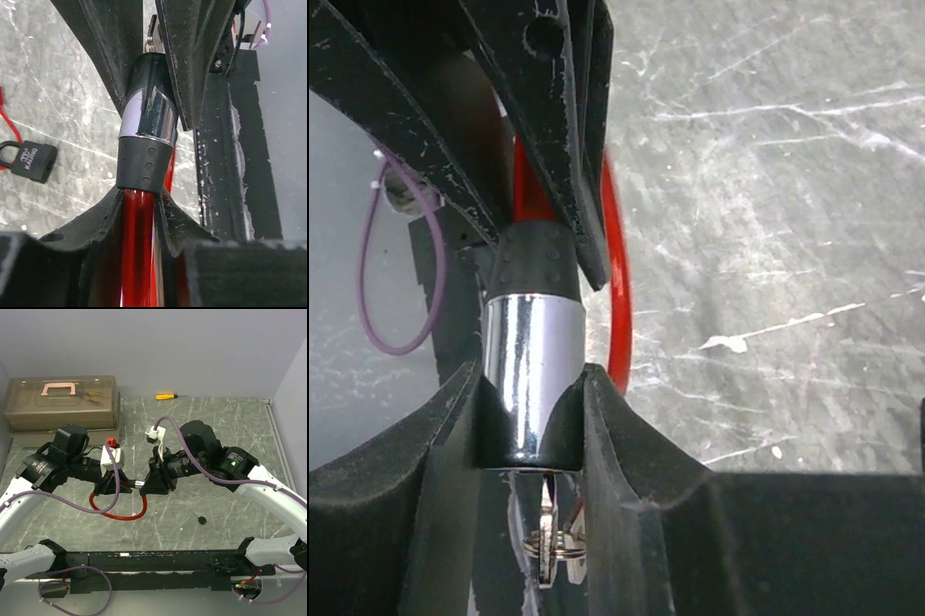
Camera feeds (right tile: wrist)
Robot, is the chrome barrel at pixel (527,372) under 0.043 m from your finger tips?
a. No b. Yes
b. Yes
